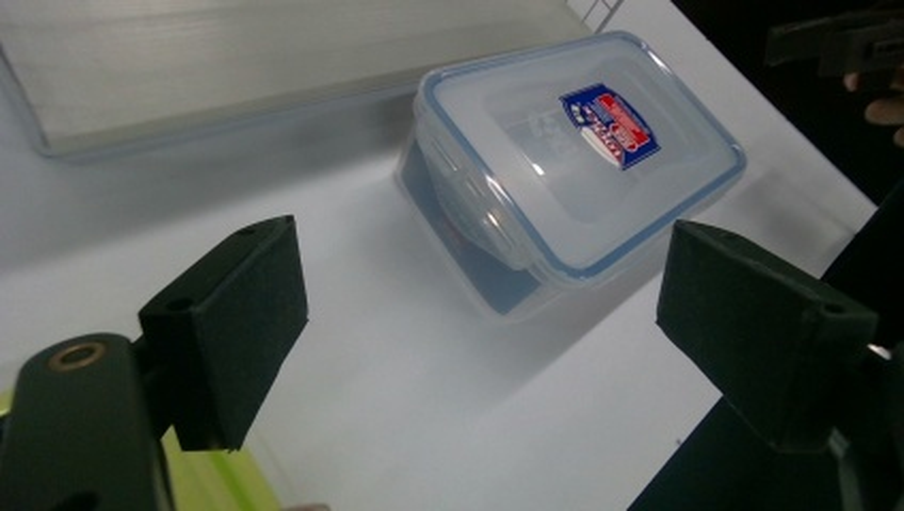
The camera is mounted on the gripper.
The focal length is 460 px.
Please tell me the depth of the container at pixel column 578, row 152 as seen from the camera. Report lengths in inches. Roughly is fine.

9

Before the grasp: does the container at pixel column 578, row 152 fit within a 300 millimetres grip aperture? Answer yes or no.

yes

